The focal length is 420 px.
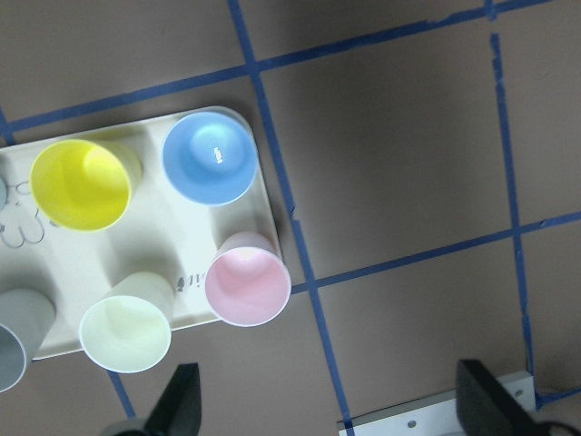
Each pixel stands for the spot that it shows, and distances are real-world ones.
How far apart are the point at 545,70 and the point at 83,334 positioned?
51.5 centimetres

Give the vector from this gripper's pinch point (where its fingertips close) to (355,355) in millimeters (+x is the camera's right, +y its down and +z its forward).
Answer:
(62, 105, 341)

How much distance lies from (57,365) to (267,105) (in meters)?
0.364

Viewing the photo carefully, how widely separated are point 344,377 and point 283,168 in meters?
0.264

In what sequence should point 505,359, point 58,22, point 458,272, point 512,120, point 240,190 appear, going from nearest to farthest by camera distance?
point 240,190 → point 58,22 → point 512,120 → point 458,272 → point 505,359

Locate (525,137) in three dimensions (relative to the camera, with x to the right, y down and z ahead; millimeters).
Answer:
(249, -88, 451)

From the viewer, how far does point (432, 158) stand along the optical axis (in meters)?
0.447

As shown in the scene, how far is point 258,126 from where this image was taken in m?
0.419

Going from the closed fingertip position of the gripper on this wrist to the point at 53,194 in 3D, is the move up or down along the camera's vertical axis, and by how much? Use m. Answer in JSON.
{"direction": "up", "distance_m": 0.077}

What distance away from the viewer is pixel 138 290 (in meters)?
0.376

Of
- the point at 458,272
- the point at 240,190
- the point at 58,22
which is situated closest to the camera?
the point at 240,190

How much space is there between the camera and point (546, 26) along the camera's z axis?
1.385 feet

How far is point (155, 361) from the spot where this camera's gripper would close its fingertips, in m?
0.261

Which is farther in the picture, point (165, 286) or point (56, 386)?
point (56, 386)

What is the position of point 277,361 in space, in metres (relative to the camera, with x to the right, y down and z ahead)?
(-0.019, 0.165, 0.492)

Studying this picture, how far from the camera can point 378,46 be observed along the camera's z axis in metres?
0.411

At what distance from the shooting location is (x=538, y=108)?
0.444m

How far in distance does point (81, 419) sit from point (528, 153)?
0.585m

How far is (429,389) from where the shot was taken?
1.726ft

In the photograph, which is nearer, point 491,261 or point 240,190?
point 240,190

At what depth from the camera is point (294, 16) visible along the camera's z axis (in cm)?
39.6

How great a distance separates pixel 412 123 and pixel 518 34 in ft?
0.446

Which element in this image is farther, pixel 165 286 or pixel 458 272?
pixel 458 272

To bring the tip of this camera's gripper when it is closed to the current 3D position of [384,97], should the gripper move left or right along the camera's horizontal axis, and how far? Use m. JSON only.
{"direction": "right", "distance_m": 0.080}

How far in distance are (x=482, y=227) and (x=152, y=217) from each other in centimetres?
35.9

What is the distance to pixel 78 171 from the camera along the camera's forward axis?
1.203 feet

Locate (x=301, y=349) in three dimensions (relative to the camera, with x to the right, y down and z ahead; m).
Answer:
(0.010, 0.151, 0.492)
